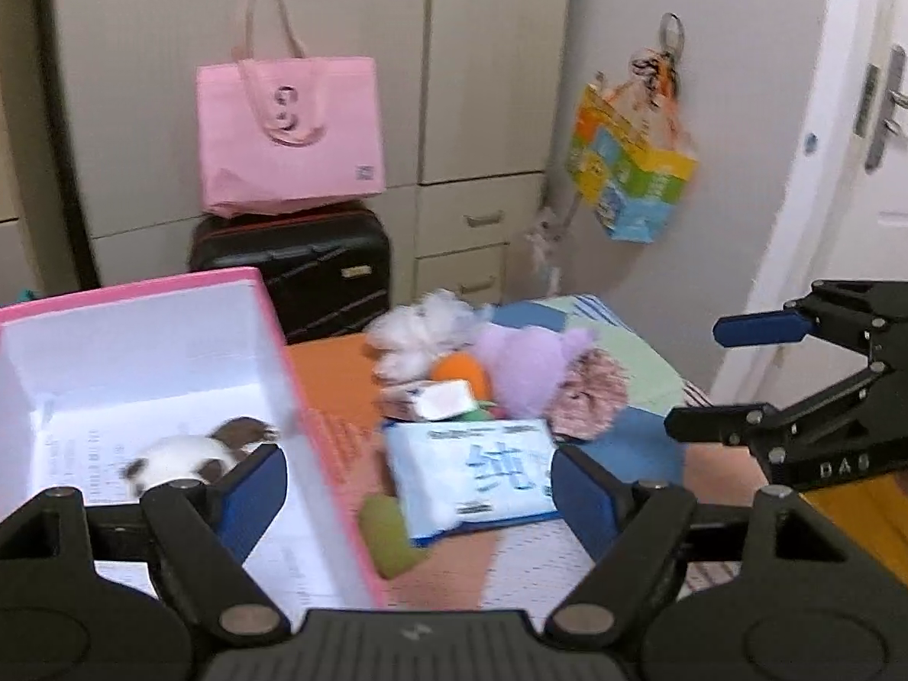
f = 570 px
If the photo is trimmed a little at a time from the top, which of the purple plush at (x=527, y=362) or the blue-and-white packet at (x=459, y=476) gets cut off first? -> the purple plush
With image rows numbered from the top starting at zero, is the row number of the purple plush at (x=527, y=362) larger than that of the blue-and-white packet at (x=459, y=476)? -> no
